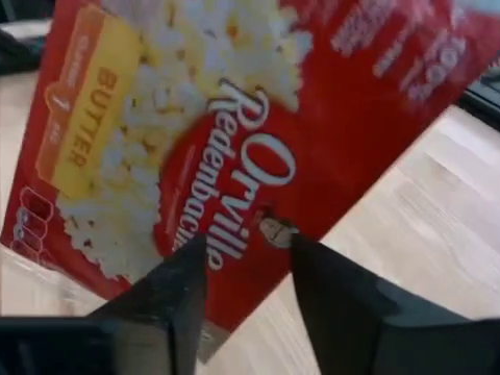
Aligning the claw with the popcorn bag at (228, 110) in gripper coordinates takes 0.3in to the left and 1.7in up.
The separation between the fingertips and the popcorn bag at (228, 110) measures 1.7in.
